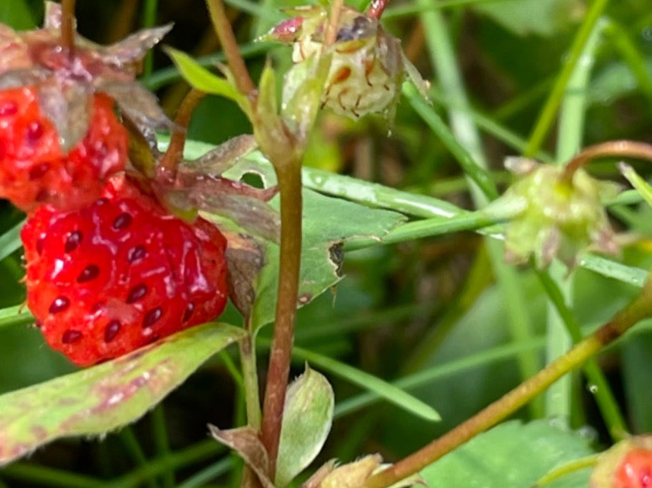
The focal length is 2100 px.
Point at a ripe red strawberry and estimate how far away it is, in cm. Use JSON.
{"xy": [120, 273], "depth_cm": 11.8}
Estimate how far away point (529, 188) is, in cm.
11.4
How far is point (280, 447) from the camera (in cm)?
12.0
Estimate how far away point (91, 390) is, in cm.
11.2
